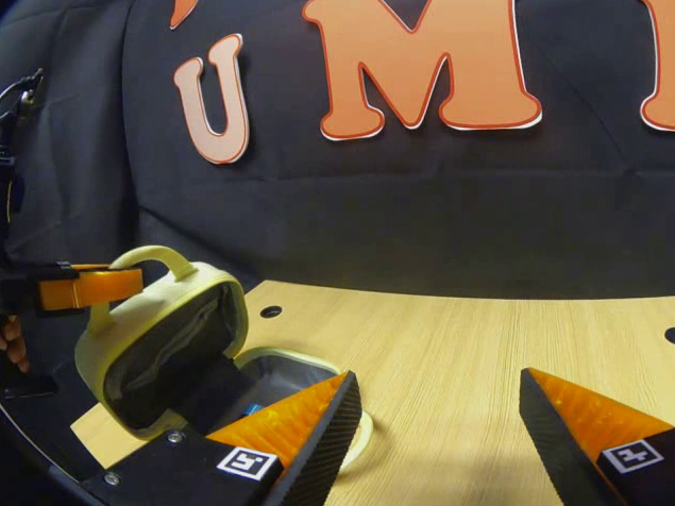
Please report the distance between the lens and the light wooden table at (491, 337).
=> Roughly 534 millimeters.
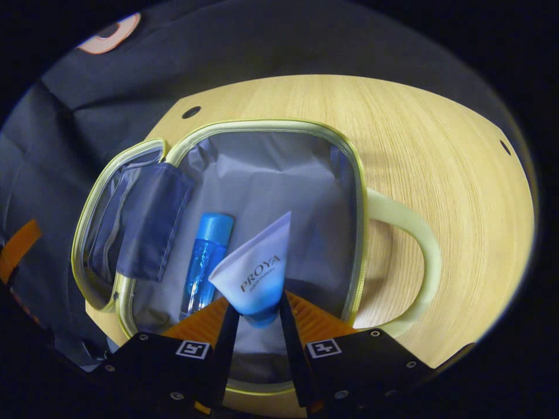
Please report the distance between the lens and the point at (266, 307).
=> Roughly 113 millimeters.
